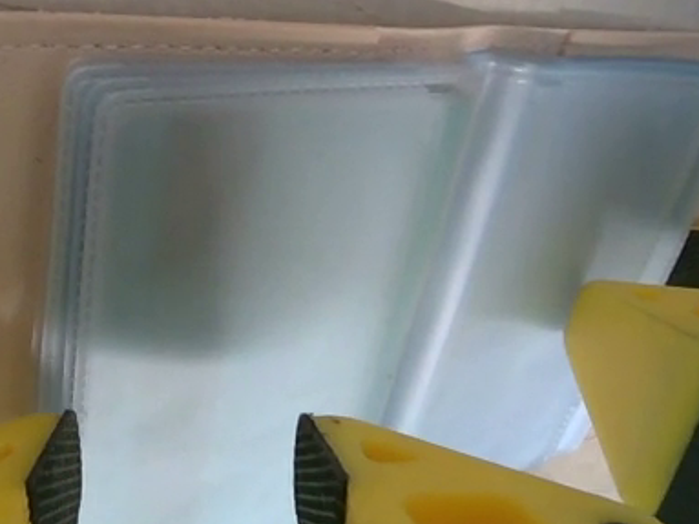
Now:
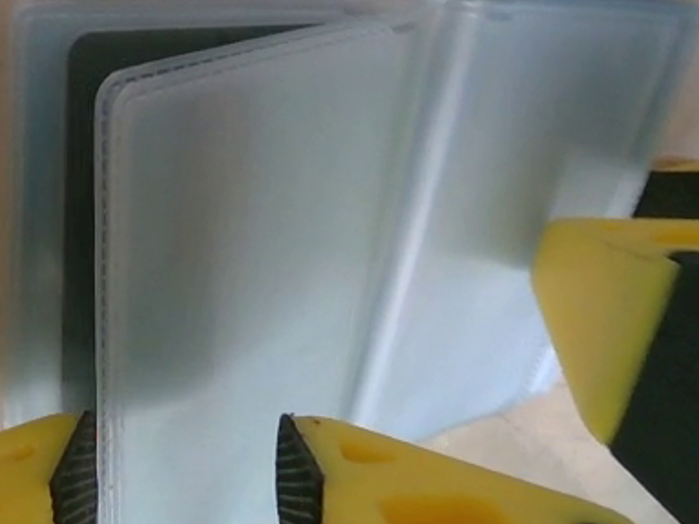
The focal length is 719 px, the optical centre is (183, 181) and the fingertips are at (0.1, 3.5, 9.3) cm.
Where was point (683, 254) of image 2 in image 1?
out of view
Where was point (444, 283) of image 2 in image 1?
[480, 345]
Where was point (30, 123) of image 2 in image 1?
[75, 190]
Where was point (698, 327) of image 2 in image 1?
out of view
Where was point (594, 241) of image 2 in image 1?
[631, 309]
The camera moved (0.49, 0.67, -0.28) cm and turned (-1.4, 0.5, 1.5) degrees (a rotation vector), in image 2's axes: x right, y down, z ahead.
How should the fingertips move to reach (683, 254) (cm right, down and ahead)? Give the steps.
In image 1: out of view, so can't triangulate
Depth by eye ≈ 10.8 cm
Right of the camera = (x - centre x) × depth / focal length = (683 - 183) × 10.8 / 719 = 7.5 cm
Down from the camera = (y - centre y) × depth / focal length = (254 - 181) × 10.8 / 719 = 1.1 cm
Offset = (right, down, depth) - fingertips = (7.5, 1.1, 10.8) - (0.1, 3.5, 9.3) = (7.4, -2.4, 1.5) cm
Is that point where the fingertips would close? no
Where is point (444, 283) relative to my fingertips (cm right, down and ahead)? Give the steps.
In image 1: (480, 345)
Lens distortion: small
Corrected for the turn = (480, 345) rotated by (1.4, -0.5, -1.5) degrees = (475, 318)
Disparity in y = 318 - 283 = 35 px
Pixels from centre = 318 - 181 = 137 px
Depth = (focal length × move down - pixels from centre × move ahead) / disparity = (719 × 0.67 - 137 × (-0.28)) / 35 = (481.73 - (-38.36)) / 35 = 520.09 / 35 = 14.9 cm
Right of the camera = (x - centre x) × depth / focal length = (444 - 183) × 14.9 / 719 = 5.4 cm
Down from the camera = (y - centre y) × depth / focal length = (283 - 181) × 14.9 / 719 = 2.1 cm
Offset = (right, down, depth) - fingertips = (5.4, 2.1, 14.9) - (0.1, 3.5, 9.3) = (5.3, -1.4, 5.6) cm
Is that point where the fingertips would close? no
